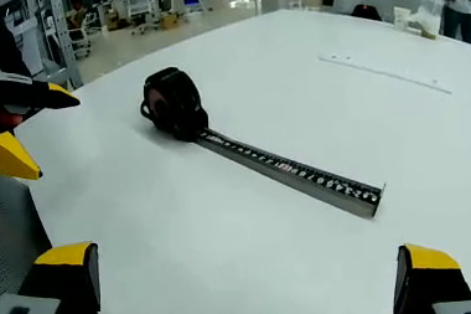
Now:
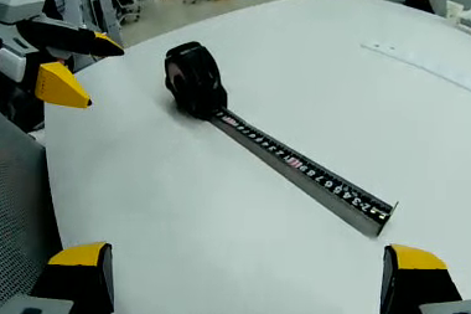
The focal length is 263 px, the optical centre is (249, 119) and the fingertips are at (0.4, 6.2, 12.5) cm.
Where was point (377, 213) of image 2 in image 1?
[369, 197]
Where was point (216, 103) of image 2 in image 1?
[199, 125]
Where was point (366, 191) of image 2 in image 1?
[355, 181]
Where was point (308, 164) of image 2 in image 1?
[297, 167]
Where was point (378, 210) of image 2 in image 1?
[370, 194]
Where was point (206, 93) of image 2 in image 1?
[188, 116]
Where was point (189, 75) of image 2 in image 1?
[170, 99]
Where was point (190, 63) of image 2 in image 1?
[171, 88]
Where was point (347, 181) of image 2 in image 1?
[336, 175]
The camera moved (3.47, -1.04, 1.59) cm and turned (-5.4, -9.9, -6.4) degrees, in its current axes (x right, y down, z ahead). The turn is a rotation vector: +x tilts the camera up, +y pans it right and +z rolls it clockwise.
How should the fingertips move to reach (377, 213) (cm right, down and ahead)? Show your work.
Match in image 1: (369, 197)
Lens distortion: too large to triangulate
Estimated depth ≈ 18.3 cm
Right of the camera ≈ 10.3 cm
Down from the camera ≈ 7.5 cm
Offset = (right, down, depth) - fingertips = (10.3, 7.5, 18.3) - (0.4, 6.2, 12.5) = (9.9, 1.3, 5.8) cm
Between the fingers? no
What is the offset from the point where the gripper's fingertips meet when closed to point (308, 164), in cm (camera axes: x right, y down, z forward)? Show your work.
Match in image 1: (297, 167)
Lens distortion: small
Without the rotation = (297, 167) rotated by (5.4, 9.9, 6.4) degrees = (340, 151)
Disparity in x = 340 - 308 = 32 px
Pixels from centre = 340 - 249 = 91 px
Depth = (focal length * move right - pixels from centre * move ahead) / disparity = (263 * 3.47 - 91 * 1.59) / 32 = (912.61 - 144.69) / 32 = 767.92 / 32 = 24.0 cm
Right of the camera = (x - centre x) * depth / focal length = (308 - 249) * 24.0 / 263 = 5.4 cm
Down from the camera = (y - centre y) * depth / focal length = (164 - 119) * 24.0 / 263 = 4.1 cm
Offset = (right, down, depth) - fingertips = (5.4, 4.1, 24.0) - (0.4, 6.2, 12.5) = (5.0, -2.1, 11.5) cm
Between the fingers? no
